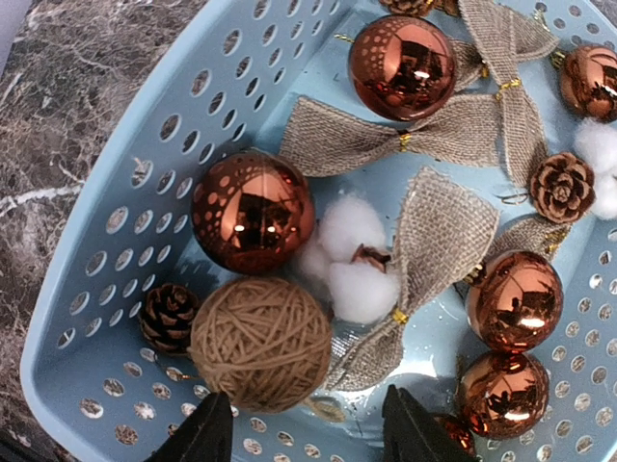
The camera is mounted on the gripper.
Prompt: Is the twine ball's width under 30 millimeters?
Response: Nope.

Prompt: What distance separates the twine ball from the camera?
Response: 103 millimeters.

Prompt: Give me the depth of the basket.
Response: 103 millimeters.

